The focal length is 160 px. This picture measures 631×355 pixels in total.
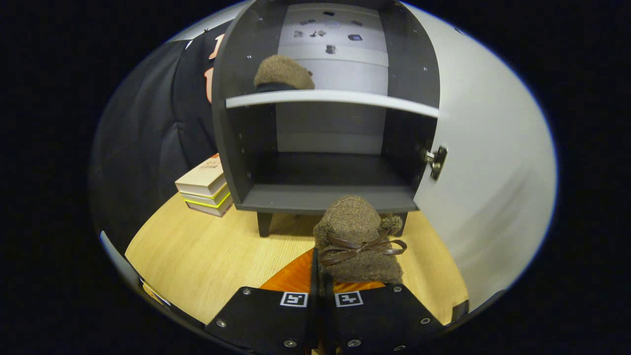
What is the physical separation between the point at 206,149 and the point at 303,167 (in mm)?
696

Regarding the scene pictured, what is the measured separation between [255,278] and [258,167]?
0.257 m

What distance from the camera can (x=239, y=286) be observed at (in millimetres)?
208

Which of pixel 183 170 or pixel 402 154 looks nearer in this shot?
pixel 402 154

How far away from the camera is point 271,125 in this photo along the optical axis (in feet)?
1.253

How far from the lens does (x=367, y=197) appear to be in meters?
0.273

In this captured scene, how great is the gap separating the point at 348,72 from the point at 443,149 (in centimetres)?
37.1

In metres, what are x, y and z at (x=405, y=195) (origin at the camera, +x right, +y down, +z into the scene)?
(0.162, 0.024, 0.275)

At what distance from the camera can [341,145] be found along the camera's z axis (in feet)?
1.501

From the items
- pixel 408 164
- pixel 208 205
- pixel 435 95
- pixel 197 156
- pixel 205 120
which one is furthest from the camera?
pixel 197 156

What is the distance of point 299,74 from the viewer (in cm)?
21.1

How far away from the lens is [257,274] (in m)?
0.239

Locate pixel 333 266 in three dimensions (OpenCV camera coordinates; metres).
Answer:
(0.009, 0.064, 0.097)

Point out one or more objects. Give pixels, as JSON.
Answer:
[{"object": "glossy ribbon bow", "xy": [362, 248]}]

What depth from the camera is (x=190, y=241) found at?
27.6cm

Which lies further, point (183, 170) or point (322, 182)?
point (183, 170)

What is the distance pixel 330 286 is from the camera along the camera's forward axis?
0.079 metres

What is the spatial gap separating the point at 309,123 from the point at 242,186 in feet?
0.918
